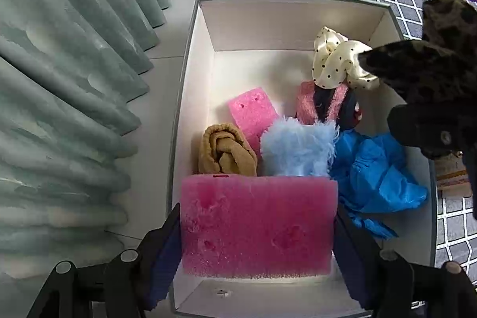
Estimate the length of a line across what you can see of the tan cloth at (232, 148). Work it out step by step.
Actual span ≈ 4.4 cm
Opposite edges: (200, 147), (252, 150)
Span in the image = sqrt((252 - 200)^2 + (150 - 147)^2) = 52 px
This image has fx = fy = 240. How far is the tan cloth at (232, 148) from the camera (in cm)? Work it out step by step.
Distance = focal length * actual span / span in the image = 240 * 4.4 / 52 = 20.3 cm
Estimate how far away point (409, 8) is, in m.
0.318
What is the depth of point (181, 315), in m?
0.135
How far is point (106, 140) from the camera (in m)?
0.670
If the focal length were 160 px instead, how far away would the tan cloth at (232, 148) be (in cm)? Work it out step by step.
Distance = focal length * actual span / span in the image = 160 * 4.4 / 52 = 13.5 cm
